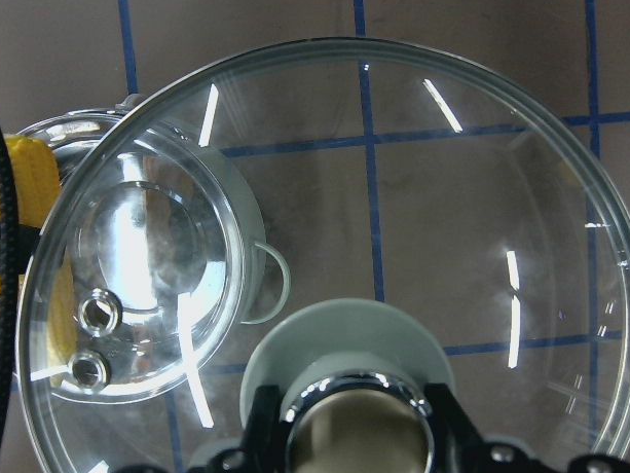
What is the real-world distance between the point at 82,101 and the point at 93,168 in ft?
1.254

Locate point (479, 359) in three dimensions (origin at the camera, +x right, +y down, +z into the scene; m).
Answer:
(0.179, 0.134, 0.517)

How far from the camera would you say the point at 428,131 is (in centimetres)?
48.8

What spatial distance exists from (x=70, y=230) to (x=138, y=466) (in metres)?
0.097

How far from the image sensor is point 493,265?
48.4 centimetres

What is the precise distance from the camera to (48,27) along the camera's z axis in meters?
0.490

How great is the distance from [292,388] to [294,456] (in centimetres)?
1.9

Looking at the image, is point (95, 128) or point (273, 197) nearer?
point (95, 128)

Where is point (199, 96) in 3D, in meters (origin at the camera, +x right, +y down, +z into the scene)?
(-0.042, -0.052, 0.175)

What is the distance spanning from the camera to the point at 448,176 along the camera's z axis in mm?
492

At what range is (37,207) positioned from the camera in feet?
0.981

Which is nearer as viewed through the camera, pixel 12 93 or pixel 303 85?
pixel 303 85

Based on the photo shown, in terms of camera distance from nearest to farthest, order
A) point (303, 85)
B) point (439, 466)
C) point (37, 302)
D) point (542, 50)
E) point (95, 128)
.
point (439, 466) < point (37, 302) < point (95, 128) < point (303, 85) < point (542, 50)

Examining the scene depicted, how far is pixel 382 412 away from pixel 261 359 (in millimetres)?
43

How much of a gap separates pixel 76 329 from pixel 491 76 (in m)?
0.192

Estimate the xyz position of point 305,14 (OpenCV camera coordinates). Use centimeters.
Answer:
(-0.9, -22.7, 48.4)

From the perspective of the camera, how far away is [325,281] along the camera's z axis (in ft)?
1.681

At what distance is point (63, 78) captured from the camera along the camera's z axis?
1.628ft

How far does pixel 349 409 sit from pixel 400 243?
39.1 cm

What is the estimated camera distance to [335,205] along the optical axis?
504 millimetres

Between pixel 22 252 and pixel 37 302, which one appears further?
pixel 22 252

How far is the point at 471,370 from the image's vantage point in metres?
0.512

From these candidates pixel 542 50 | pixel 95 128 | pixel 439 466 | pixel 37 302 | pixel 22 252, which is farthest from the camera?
pixel 542 50
